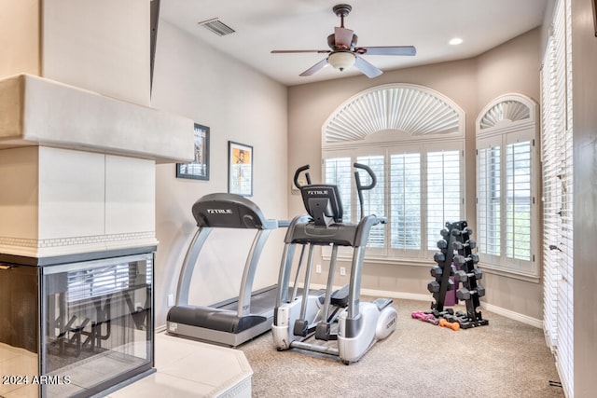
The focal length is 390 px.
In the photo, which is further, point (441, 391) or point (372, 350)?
point (372, 350)

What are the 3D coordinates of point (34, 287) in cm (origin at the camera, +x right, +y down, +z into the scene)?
(-106, 36, 158)

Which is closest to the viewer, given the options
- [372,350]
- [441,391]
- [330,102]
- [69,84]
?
[69,84]

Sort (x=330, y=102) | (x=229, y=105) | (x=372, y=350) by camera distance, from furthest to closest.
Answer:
(x=330, y=102) > (x=229, y=105) > (x=372, y=350)

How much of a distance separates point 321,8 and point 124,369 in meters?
3.48

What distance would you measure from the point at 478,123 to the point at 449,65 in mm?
918

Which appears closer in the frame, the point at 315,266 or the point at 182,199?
the point at 182,199

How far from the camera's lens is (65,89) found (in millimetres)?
1521

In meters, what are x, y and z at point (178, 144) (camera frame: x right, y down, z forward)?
(-0.61, -0.28, 2.00)

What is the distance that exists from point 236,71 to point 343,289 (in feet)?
10.2

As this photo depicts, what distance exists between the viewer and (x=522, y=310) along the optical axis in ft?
14.4

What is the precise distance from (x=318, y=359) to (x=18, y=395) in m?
2.27

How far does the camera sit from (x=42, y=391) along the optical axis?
5.31ft

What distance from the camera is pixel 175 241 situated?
4211mm

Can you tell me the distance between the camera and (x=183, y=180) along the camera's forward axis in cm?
431

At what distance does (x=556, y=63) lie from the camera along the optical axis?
10.3 feet

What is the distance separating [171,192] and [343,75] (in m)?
3.25

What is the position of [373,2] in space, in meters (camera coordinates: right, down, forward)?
(0.71, -1.87, 3.74)

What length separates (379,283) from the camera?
576 cm

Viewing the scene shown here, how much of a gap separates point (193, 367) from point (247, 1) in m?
3.21

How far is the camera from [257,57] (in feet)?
16.9

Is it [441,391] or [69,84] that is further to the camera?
[441,391]

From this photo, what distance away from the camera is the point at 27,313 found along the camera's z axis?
1.64m
